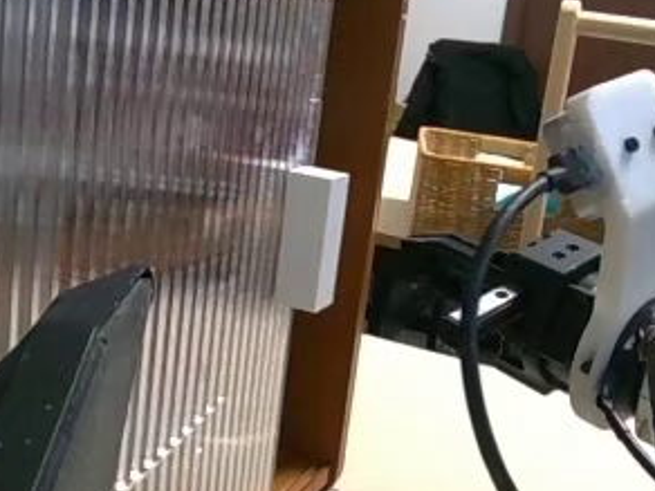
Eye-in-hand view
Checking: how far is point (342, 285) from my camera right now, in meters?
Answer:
Close to 0.47 meters.
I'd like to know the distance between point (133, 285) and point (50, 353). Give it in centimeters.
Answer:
Close to 2 centimeters.
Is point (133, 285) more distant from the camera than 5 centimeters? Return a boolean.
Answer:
true
